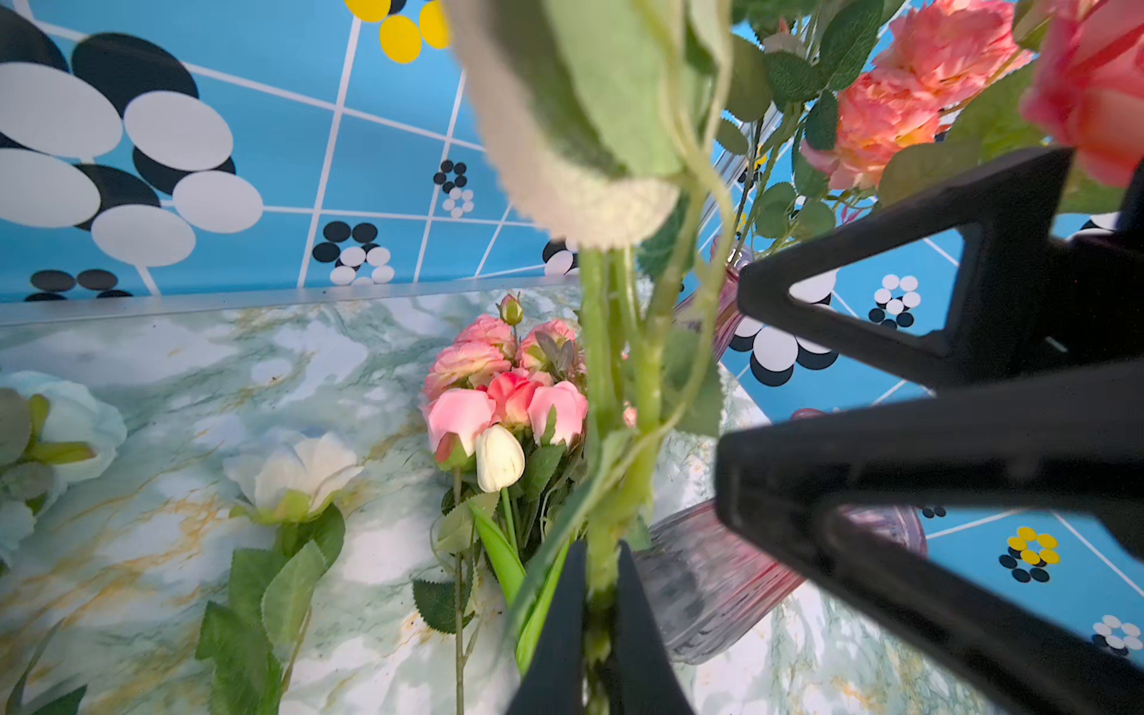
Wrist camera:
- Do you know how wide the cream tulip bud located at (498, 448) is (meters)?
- Around 0.036 m, I'd say.
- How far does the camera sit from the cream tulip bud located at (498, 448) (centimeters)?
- Around 31.2 cm.
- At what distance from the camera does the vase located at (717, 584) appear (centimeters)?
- Roughly 30.5 cm.
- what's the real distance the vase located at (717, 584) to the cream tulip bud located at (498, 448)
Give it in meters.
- I'd say 0.193 m.
